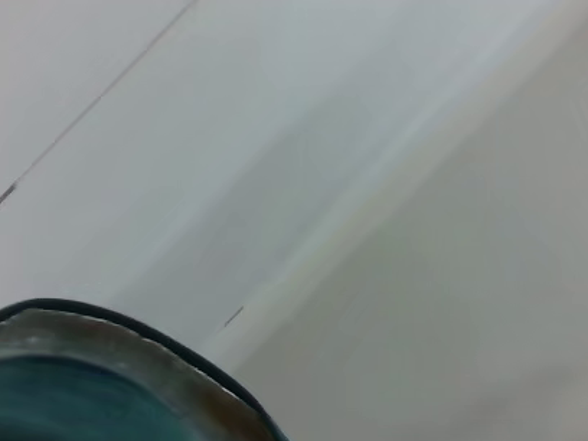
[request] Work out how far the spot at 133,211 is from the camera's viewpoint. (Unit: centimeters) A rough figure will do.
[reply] roughly 78 cm
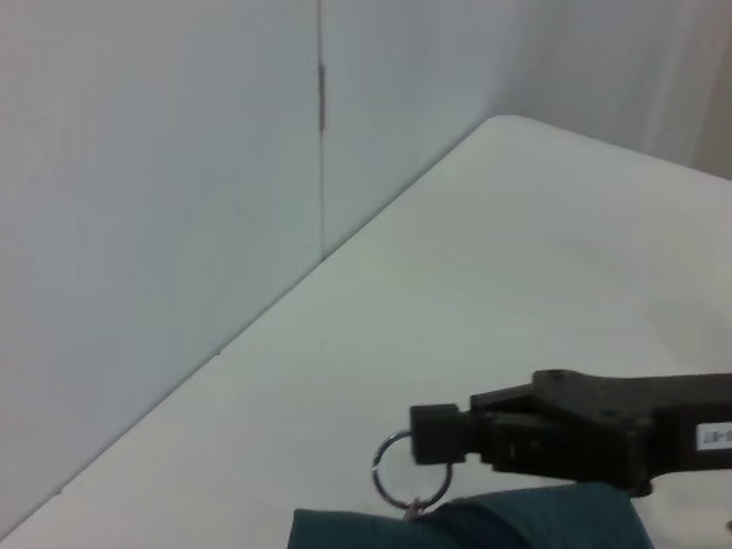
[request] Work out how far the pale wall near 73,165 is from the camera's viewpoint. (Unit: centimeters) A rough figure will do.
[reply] roughly 40 cm
